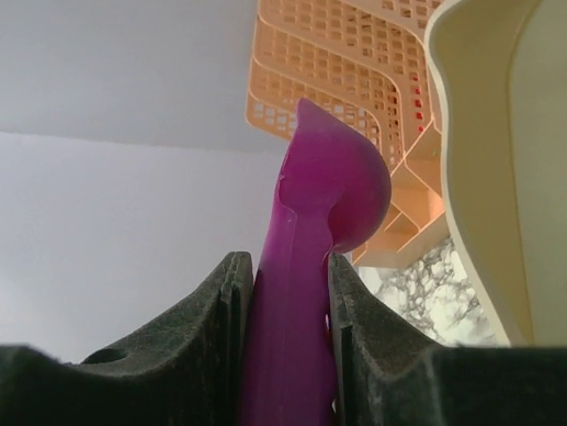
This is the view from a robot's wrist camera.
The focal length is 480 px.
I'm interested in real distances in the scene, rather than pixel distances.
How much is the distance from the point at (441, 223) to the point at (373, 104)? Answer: They're about 20.5 centimeters apart.
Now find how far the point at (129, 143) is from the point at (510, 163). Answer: Somewhere around 96.5 centimeters.
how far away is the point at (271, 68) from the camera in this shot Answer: Around 68.0 centimeters.
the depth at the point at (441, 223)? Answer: 57.8 centimeters or so.
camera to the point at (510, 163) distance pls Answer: Maybe 34.1 centimeters.
